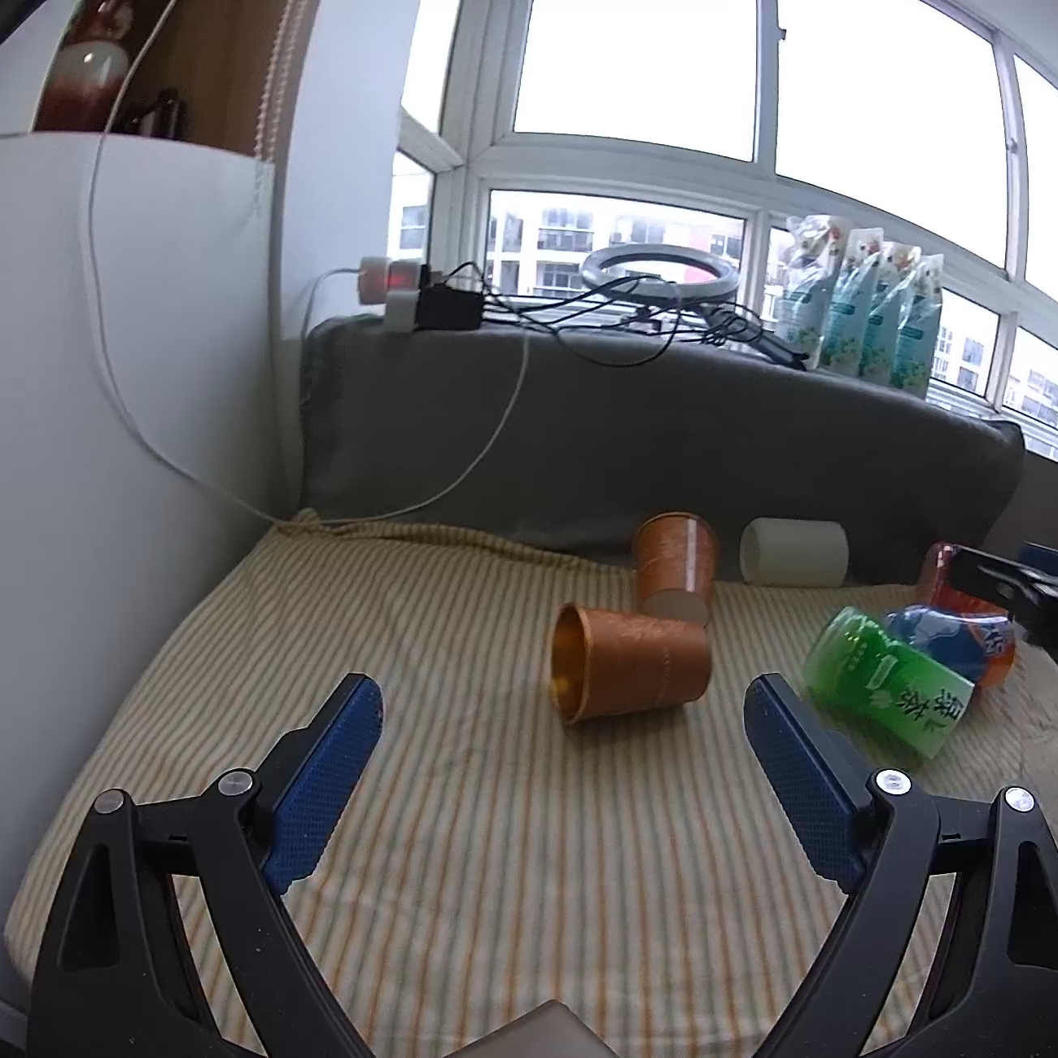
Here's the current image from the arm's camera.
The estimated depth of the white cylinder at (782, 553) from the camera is 45 centimeters.
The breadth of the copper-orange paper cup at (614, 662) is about 6 centimeters.
